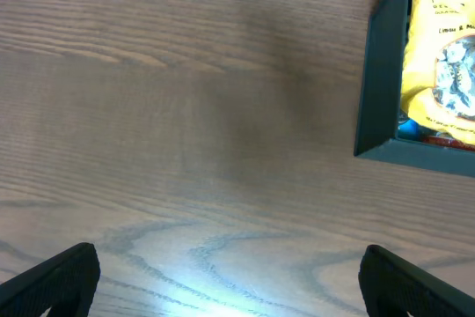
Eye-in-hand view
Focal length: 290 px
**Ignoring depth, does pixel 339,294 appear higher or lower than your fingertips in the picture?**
Lower

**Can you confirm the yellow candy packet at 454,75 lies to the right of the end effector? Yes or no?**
Yes

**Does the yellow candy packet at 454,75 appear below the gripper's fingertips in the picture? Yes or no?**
No

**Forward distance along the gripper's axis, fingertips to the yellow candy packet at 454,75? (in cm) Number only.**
19.8

